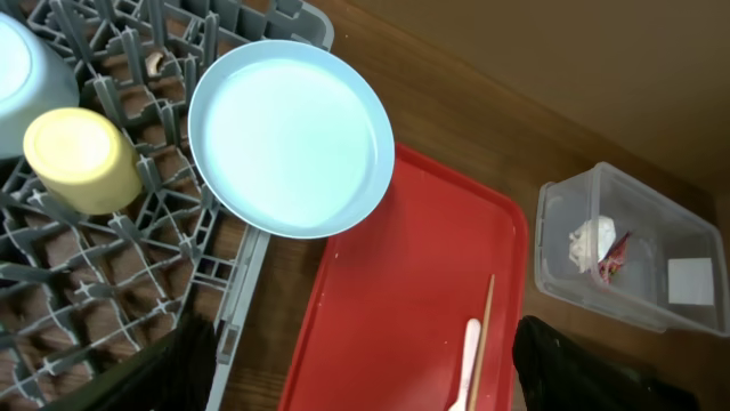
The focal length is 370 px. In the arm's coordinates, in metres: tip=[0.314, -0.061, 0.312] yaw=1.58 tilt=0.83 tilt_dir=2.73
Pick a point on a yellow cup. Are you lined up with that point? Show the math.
Yellow cup: pixel (79, 160)
Where the gripper would land if lowered straight down: (248, 319)
Offset right in the picture: about -0.129 m
Offset up in the picture: about 0.106 m
Picture right, in the arm's axes = (cos(yaw), sin(yaw)) = (cos(1.58), sin(1.58)) = (-0.009, 1.000)
Picture up, in the arm's axes = (-sin(yaw), cos(yaw)) = (-1.000, -0.009)
Move = offset right * picture right + offset up * picture up = -0.129 * (-0.009, 1.000) + 0.106 * (-1.000, -0.009) = (-0.105, -0.130) m
New position = tip + move = (0.314, -0.061) + (-0.105, -0.130) = (0.209, -0.191) m
Distance to move = sqrt((-0.105)^2 + (-0.130)^2) = 0.167 m
Lined up (within 0.02 m)? 0.167 >= 0.02, so no
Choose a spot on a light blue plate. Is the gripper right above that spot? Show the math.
Light blue plate: pixel (290, 136)
Where the gripper would land if lowered straight down: (248, 319)
Offset right in the picture: about 0.020 m
Offset up in the picture: about 0.162 m
Picture right, in the arm's axes = (cos(yaw), sin(yaw)) = (cos(1.58), sin(1.58)) = (-0.009, 1.000)
Picture up, in the arm's axes = (-sin(yaw), cos(yaw)) = (-1.000, -0.009)
Move = offset right * picture right + offset up * picture up = 0.020 * (-0.009, 1.000) + 0.162 * (-1.000, -0.009) = (-0.162, 0.019) m
New position = tip + move = (0.314, -0.061) + (-0.162, 0.019) = (0.152, -0.042) m
Distance to move = sqrt((-0.162)^2 + 0.019^2) = 0.163 m
Lined up (within 0.02 m)? 0.163 >= 0.02, so no
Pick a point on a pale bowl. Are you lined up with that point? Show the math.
Pale bowl: pixel (23, 79)
Where the gripper would land if lowered straight down: (248, 319)
Offset right in the picture: about -0.177 m
Offset up in the picture: about 0.168 m
Picture right, in the arm's axes = (cos(yaw), sin(yaw)) = (cos(1.58), sin(1.58)) = (-0.009, 1.000)
Picture up, in the arm's axes = (-sin(yaw), cos(yaw)) = (-1.000, -0.009)
Move = offset right * picture right + offset up * picture up = -0.177 * (-0.009, 1.000) + 0.168 * (-1.000, -0.009) = (-0.166, -0.179) m
New position = tip + move = (0.314, -0.061) + (-0.166, -0.179) = (0.148, -0.240) m
Distance to move = sqrt((-0.166)^2 + (-0.179)^2) = 0.244 m
Lined up (within 0.02 m)? 0.244 >= 0.02, so no
